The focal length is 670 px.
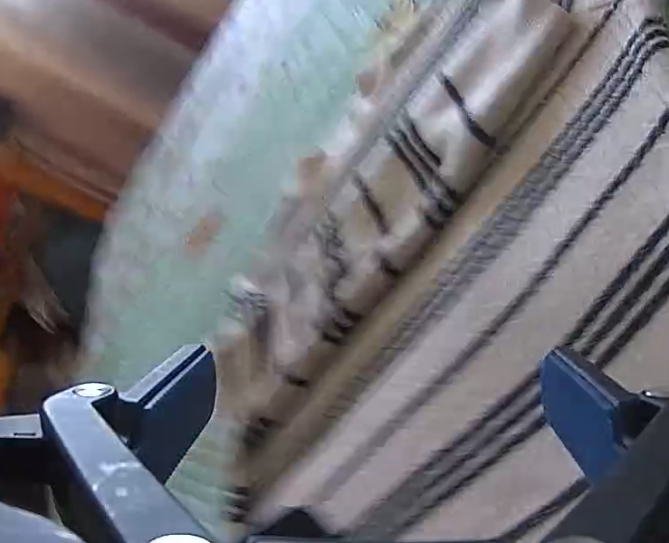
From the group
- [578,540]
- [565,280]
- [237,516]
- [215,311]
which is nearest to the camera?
[578,540]

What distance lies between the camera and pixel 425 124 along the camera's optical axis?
0.37m

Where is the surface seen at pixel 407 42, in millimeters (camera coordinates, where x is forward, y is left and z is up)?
(495, -55, 176)

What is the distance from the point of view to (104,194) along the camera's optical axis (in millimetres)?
2465

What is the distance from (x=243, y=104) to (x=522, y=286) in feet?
2.71

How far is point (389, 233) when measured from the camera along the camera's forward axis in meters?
0.36

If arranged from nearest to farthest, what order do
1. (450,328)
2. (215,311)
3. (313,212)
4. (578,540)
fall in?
(578,540) < (450,328) < (313,212) < (215,311)

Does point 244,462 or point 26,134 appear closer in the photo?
point 244,462

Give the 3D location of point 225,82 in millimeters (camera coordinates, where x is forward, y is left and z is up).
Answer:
(1284, 218, 368)

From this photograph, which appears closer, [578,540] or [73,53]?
[578,540]

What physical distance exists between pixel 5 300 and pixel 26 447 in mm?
2560

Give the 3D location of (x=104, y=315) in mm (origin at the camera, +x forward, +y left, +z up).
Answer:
(1436, 509, -104)

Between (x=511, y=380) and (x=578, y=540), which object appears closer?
(x=578, y=540)

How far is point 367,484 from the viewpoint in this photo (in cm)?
31.4

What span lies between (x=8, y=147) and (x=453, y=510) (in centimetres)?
245.9

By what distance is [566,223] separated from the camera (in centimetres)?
26.4

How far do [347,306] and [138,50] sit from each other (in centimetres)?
229.3

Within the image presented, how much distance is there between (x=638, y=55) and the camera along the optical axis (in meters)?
0.25

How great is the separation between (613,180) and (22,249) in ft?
8.14

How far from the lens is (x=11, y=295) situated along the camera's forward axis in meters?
2.37

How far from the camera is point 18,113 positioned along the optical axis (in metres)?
2.35

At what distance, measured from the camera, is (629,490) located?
0.227ft

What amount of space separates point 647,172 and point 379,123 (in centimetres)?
25.5
